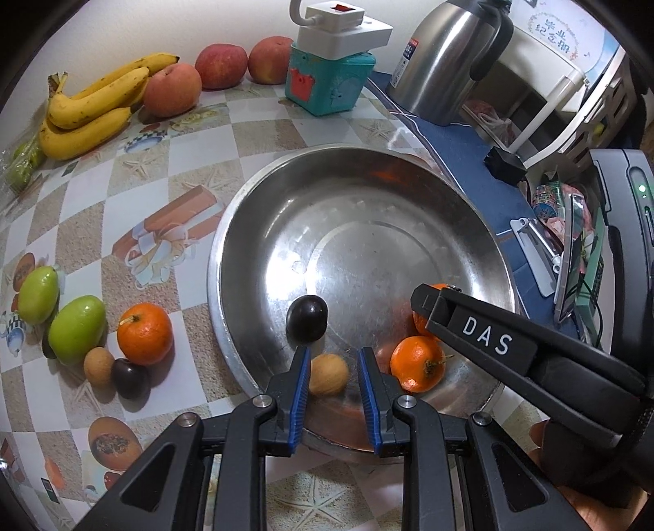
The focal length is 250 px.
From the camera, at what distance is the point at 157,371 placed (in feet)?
0.413

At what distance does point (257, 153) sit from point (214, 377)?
7.42 inches

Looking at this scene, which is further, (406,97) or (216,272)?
(406,97)

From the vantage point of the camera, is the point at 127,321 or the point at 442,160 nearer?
the point at 127,321

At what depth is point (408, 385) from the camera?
0.460 feet

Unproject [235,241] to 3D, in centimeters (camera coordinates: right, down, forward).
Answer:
(-5.7, -2.8, 14.1)

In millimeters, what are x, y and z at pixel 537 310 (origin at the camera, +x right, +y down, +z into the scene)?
(250, 27, 229)

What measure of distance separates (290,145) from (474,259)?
0.674ft

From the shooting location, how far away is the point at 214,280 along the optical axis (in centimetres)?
12.4

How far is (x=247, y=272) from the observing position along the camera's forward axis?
5.90 inches

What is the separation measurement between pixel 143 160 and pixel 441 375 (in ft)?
1.015

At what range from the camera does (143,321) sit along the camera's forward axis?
0.109 meters

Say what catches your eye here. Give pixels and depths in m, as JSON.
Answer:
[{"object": "worktop", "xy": [171, 171], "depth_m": 0.173}, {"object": "dark plum", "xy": [307, 318], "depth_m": 0.140}, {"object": "small tan fruit", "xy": [328, 373], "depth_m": 0.132}]

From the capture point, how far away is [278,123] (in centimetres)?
22.3

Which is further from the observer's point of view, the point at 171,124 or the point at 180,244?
the point at 171,124

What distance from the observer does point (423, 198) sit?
0.699ft

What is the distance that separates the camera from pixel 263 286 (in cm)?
15.9
